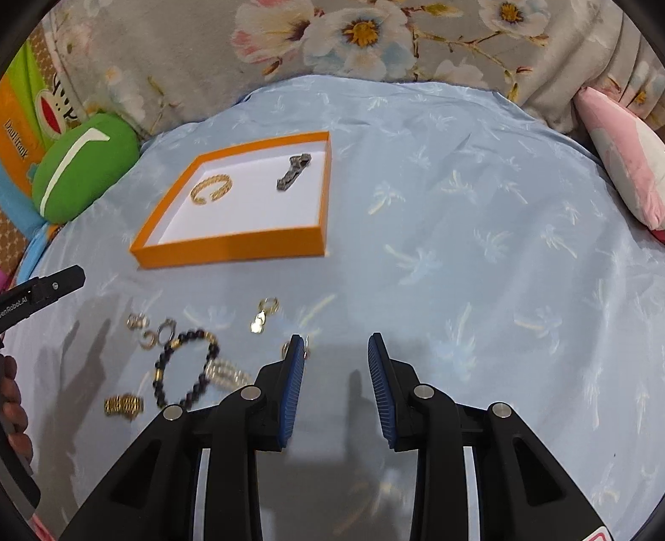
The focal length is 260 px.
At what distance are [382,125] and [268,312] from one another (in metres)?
0.348

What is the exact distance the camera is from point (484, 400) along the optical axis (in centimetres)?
12.9

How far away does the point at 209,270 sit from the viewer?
225 millimetres

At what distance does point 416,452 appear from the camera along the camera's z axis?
0.385 feet

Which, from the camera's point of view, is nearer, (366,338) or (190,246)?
(366,338)

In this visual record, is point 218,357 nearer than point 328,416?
No

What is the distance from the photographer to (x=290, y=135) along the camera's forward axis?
0.331 meters

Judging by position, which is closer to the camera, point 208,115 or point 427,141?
point 427,141

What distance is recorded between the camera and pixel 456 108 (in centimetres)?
36.0

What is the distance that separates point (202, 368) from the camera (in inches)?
6.45

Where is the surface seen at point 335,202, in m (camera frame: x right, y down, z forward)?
(0.003, -0.071, 0.269)

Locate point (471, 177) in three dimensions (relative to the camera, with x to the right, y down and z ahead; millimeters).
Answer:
(165, -112, 267)

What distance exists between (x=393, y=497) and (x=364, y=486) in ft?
0.061

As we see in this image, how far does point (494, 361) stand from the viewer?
5.66 inches

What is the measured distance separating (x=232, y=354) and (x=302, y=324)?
0.056 metres

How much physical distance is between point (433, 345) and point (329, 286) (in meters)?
0.089

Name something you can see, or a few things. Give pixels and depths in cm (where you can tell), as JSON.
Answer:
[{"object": "dark bead bracelet", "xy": [185, 367]}, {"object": "gold earring", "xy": [262, 316], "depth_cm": 18.8}, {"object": "gold link band", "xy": [124, 404]}, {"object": "gold bangle", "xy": [211, 188]}, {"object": "orange-rimmed white tray", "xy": [232, 250], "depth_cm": 21.7}, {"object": "green cushion", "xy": [83, 167]}]

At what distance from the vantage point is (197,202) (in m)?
0.303
